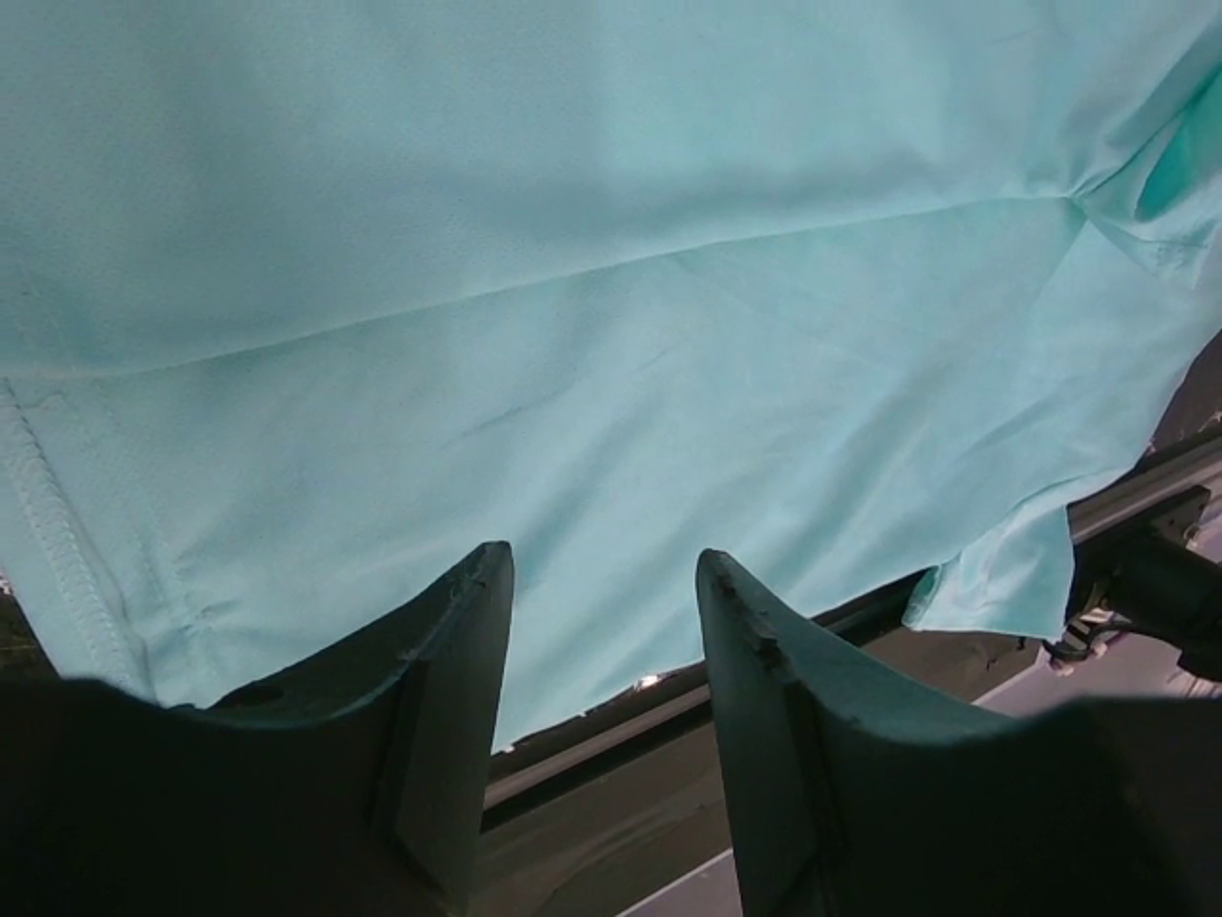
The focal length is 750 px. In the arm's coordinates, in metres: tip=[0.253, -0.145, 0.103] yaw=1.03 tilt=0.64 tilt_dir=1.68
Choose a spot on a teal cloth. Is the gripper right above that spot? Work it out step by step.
Teal cloth: pixel (821, 287)
Spot straight below the gripper: (446, 398)
Gap right in the image ≈ 0.144 m
Gap up in the image ≈ 0.017 m
Image right, in the arm's axes = (cos(yaw), sin(yaw)) = (cos(1.03), sin(1.03)) = (0.515, 0.857)
Image up, in the arm's axes = (-sin(yaw), cos(yaw)) = (-0.857, 0.515)
Move = gap right * image right + gap up * image up = 0.144 * (0.515, 0.857) + 0.017 * (-0.857, 0.515) = (0.060, 0.132) m
Goal = tip + move = (0.253, -0.145) + (0.060, 0.132) = (0.313, -0.013) m
Length of the move = sqrt(0.060^2 + 0.132^2) = 0.145 m
Lined up (within 0.02 m)? 0.145 >= 0.02, so no
